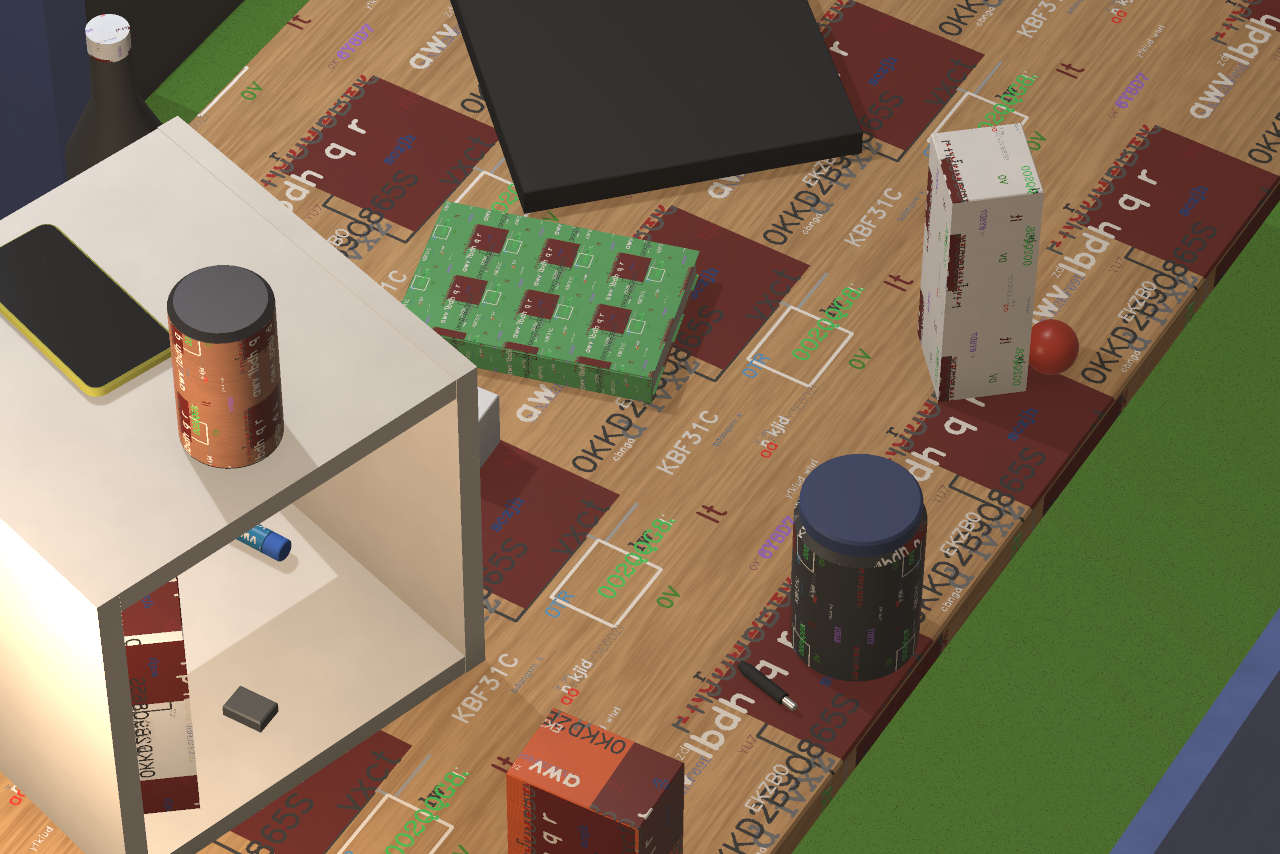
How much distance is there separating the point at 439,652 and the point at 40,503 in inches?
14.88

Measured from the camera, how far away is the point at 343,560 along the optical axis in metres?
3.393

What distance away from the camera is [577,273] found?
356.8cm

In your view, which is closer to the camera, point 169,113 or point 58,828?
point 58,828

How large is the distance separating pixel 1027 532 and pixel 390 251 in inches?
20.51

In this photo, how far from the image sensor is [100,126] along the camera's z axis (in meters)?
3.379

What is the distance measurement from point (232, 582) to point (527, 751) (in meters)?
0.353

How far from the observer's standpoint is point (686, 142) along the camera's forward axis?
3665 millimetres

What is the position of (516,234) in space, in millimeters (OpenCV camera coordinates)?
(-90, -140, 3595)

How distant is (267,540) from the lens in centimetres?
338.4

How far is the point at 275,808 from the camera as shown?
3268 millimetres

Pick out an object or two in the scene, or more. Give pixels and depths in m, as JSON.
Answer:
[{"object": "plug", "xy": [766, 685], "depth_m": 3.330}, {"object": "jar", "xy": [857, 568], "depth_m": 3.251}]

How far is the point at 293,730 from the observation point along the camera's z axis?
129.56 inches

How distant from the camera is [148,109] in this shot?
3399 millimetres

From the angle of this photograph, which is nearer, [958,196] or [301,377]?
[301,377]

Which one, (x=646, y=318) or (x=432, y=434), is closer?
(x=432, y=434)

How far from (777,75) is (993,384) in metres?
0.342

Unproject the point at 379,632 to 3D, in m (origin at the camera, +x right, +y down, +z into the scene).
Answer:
(-0.177, 0.139, 3.349)
